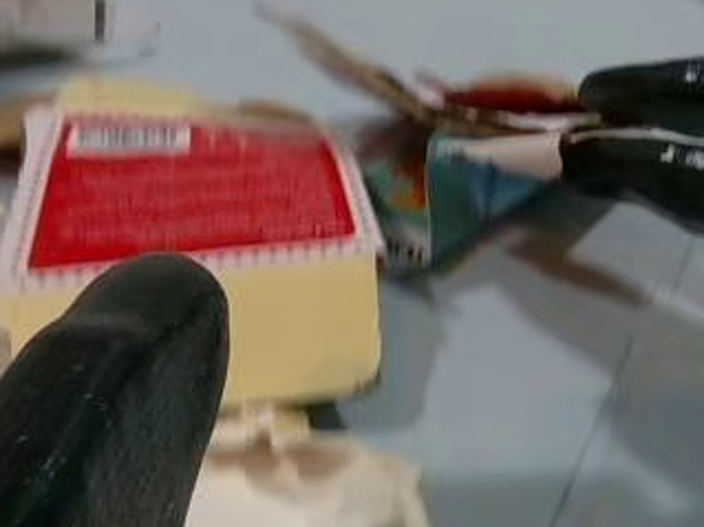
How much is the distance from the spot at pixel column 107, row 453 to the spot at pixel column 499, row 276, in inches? roughly 8 in
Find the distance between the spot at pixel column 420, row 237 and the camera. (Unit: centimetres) roughly 25 cm
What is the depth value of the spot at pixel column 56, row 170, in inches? roughly 9 in
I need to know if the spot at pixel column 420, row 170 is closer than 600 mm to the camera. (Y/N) Y
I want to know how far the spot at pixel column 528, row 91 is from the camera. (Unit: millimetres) roughly 267 mm
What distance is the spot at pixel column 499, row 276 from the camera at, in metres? roughly 0.25 m
